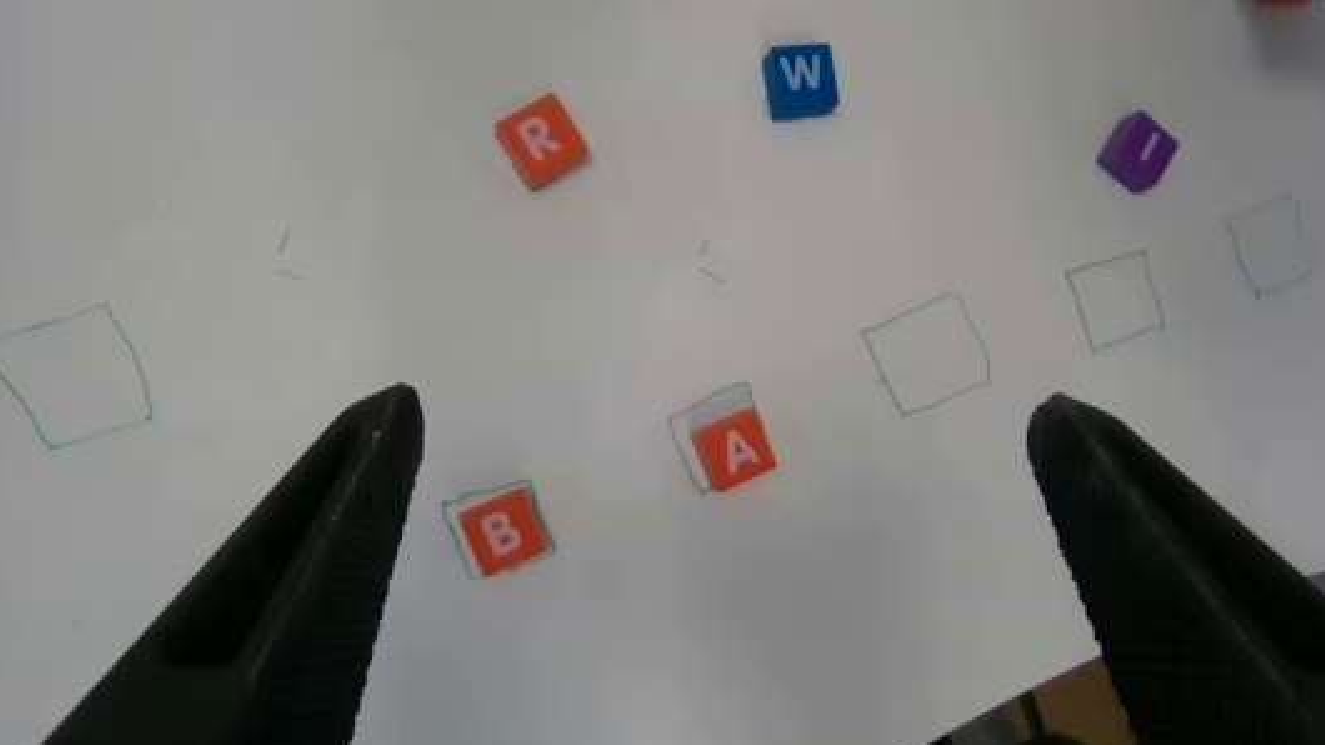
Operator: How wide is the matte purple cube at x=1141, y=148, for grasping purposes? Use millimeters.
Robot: 35 mm
